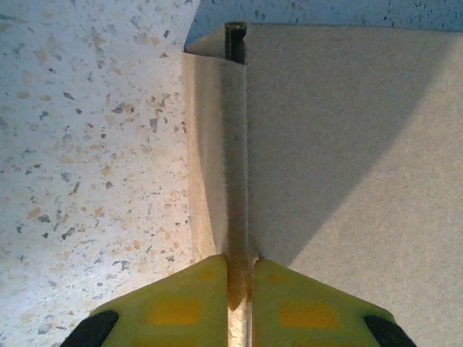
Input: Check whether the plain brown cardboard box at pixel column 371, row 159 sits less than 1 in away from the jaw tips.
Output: Nope.
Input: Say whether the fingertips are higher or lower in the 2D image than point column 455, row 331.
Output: Higher.
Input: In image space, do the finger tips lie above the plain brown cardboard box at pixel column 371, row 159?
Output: Nope.
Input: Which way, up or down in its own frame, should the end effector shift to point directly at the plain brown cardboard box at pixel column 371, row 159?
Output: Up.
